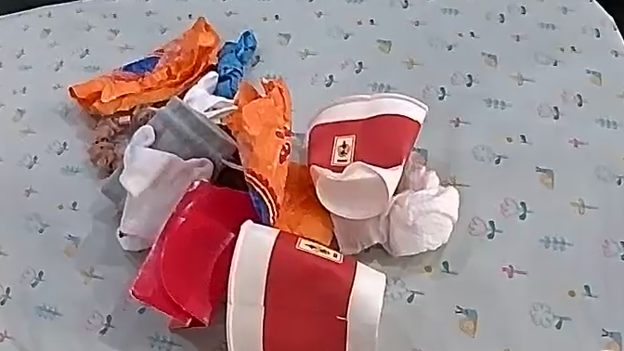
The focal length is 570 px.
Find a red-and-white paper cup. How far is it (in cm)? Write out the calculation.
Location: (300, 305)
Endpoints: (227, 291), (380, 311)
Size in pixels = sqrt((380 - 227)^2 + (311 - 291)^2) = 154 px
Actual size: about 8.6 cm
Distance = focal length * actual size / size in pixels = 570 * 8.6 / 154 = 31.8 cm
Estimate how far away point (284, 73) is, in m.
0.50
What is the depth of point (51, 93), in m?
0.52
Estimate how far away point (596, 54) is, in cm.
49.4
